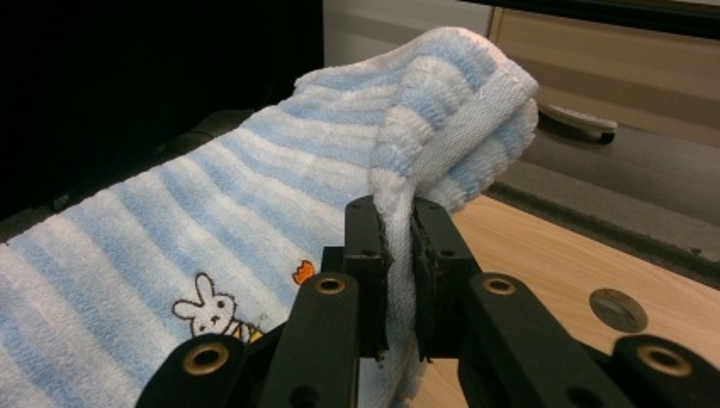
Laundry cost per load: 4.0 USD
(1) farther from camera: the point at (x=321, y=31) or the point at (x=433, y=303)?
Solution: The point at (x=321, y=31).
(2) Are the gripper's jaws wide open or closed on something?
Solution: Closed on something
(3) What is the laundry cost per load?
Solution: 4.0 USD
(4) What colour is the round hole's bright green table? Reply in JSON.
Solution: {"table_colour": "light wood brown", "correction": "the table is not bright green"}
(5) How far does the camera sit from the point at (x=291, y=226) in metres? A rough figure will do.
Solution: About 0.14 m.
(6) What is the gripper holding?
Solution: A striped towel
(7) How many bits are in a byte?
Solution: Eight bits
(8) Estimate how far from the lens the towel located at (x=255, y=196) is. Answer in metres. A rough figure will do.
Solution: About 0.16 m.
